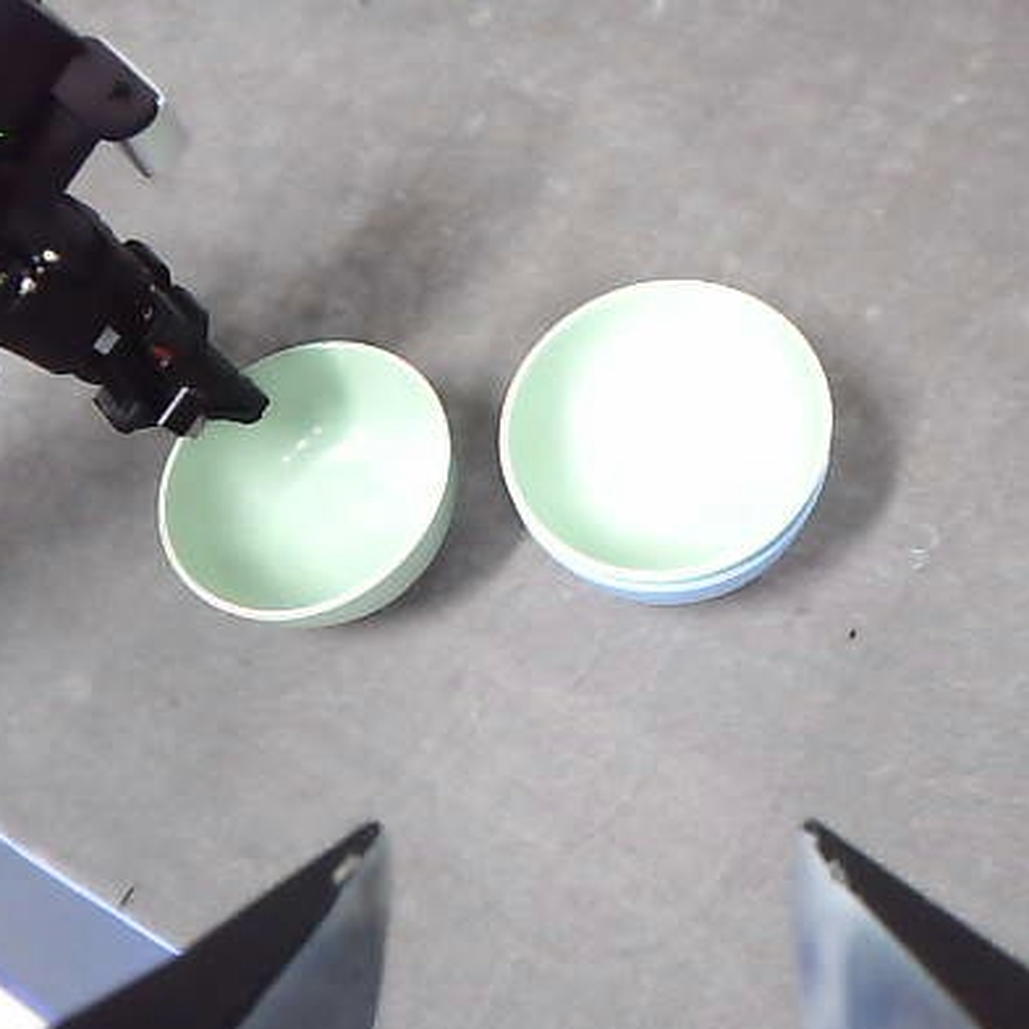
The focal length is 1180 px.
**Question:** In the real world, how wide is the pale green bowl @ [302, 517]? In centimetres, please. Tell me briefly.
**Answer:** Probably around 13.4 cm.

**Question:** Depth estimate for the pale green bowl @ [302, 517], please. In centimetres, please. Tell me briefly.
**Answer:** About 55.8 cm from the camera.

